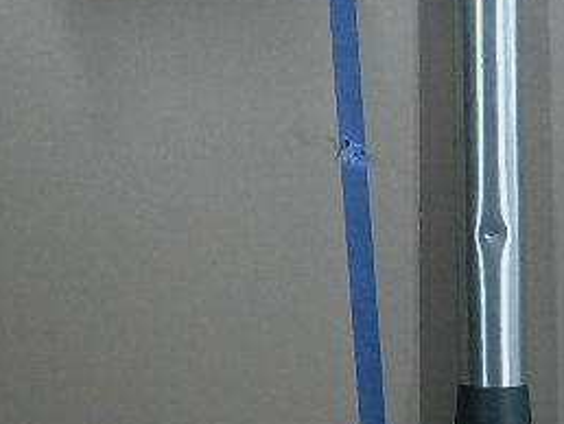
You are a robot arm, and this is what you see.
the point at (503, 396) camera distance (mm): 357
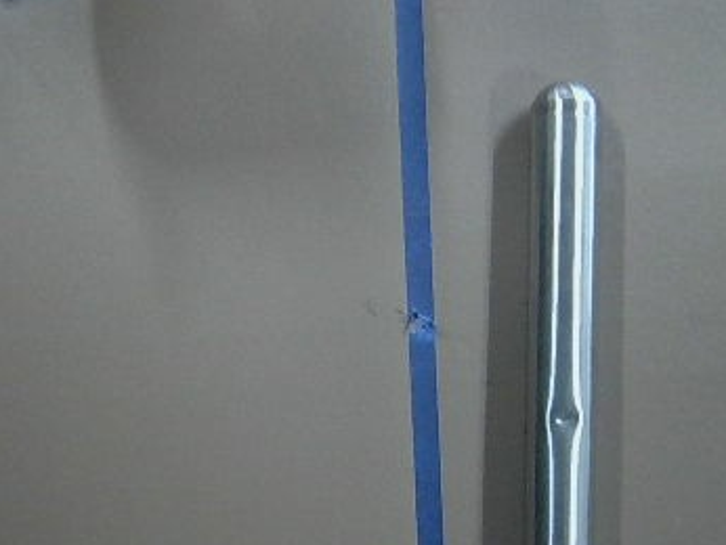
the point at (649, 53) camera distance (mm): 366
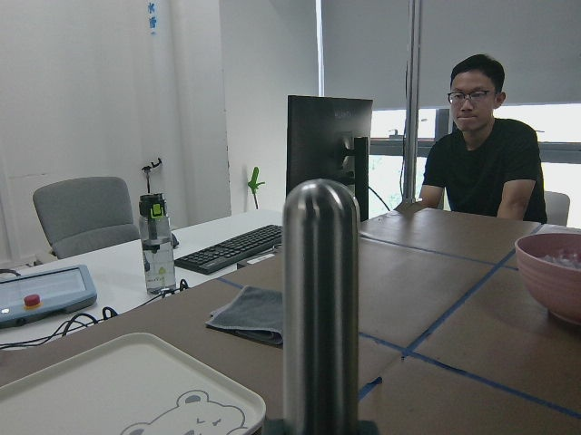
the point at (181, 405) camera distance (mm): 454
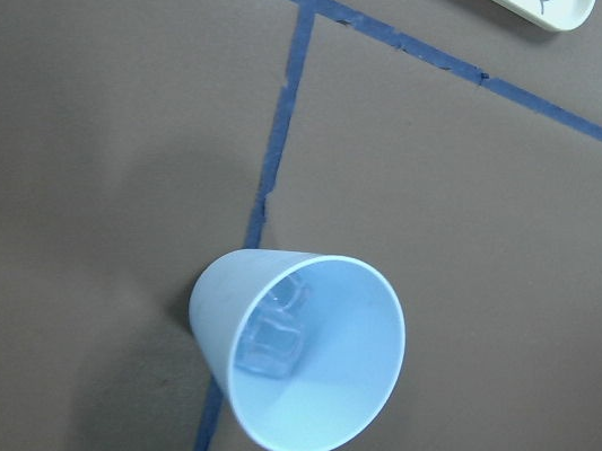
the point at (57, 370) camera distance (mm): 230
